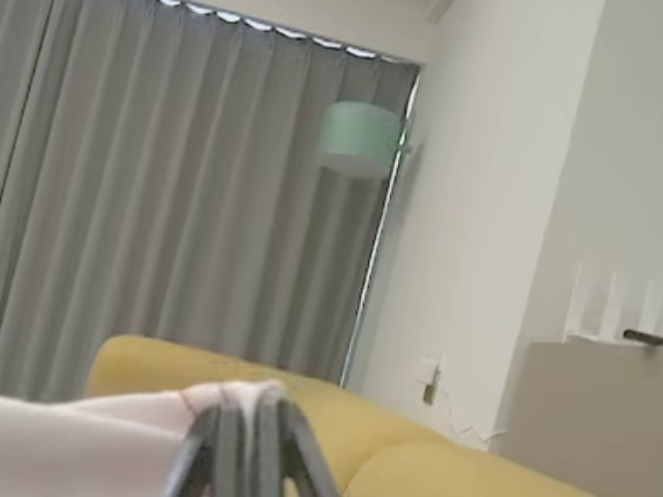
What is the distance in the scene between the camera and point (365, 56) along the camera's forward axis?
3709 millimetres

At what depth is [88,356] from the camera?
3.351 m

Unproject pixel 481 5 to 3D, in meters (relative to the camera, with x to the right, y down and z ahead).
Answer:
(0.475, -0.775, 2.887)

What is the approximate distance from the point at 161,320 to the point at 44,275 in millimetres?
520

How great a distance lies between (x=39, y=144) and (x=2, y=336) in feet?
2.681

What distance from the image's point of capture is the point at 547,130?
1863mm

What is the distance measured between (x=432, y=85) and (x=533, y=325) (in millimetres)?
1866

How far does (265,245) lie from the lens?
139.15 inches

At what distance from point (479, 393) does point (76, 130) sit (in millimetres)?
2331

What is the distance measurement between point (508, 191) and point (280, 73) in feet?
6.105

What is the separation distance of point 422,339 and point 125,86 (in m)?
1.867

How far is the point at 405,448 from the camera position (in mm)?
1293

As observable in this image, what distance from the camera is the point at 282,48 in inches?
144.25

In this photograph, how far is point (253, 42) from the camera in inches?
143.61

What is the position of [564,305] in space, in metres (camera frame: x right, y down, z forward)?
(0.446, 0.116, 1.665)

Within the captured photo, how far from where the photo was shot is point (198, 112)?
11.701ft

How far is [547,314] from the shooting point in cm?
165.8

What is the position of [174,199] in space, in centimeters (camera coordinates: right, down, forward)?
(-66.2, -20.3, 350.0)
